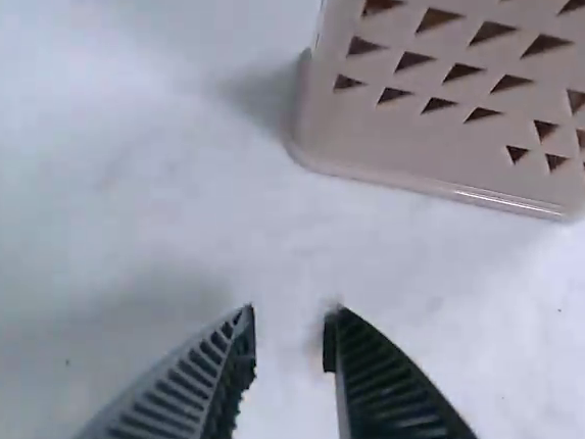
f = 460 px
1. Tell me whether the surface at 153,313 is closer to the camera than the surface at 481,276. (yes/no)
Yes
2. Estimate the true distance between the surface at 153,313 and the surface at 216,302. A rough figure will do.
21mm
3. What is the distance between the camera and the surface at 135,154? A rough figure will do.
176mm
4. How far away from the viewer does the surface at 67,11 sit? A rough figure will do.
199mm
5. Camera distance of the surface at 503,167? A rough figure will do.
166mm
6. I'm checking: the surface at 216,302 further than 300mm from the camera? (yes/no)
No
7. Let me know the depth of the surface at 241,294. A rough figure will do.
160mm
